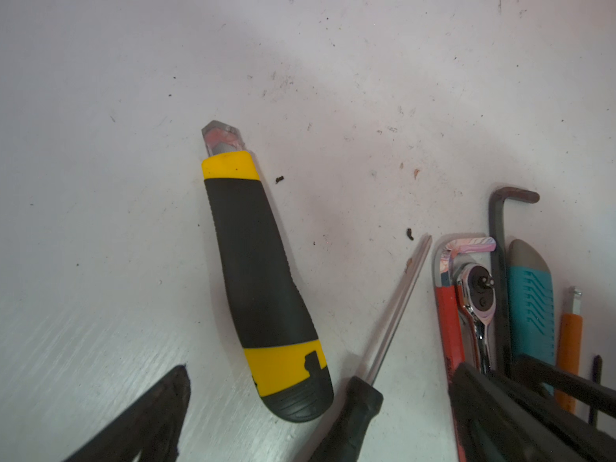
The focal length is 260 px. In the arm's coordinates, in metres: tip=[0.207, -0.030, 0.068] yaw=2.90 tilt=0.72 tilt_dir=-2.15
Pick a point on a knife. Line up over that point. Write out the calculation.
Knife: at (260, 277)
Where the gripper would land: (291, 356)
Error right in the picture ≈ -0.016 m
Error up in the picture ≈ 0.036 m
Picture right, in the arm's axes = (cos(yaw), sin(yaw)) = (cos(2.90), sin(2.90)) = (-0.971, 0.239)
Picture up, in the arm's axes = (-sin(yaw), cos(yaw)) = (-0.239, -0.971)
Move = error right × picture right + error up × picture up = -0.016 × (-0.971, 0.239) + 0.036 × (-0.239, -0.971) = (0.007, -0.039) m
Goal = tip + move = (0.207, -0.030) + (0.007, -0.039) = (0.214, -0.069) m
Length of the move = √(0.007² + (-0.039)²) = 0.040 m
Lined up before moving (within 0.02 m)? 0.040 ≥ 0.02, so no
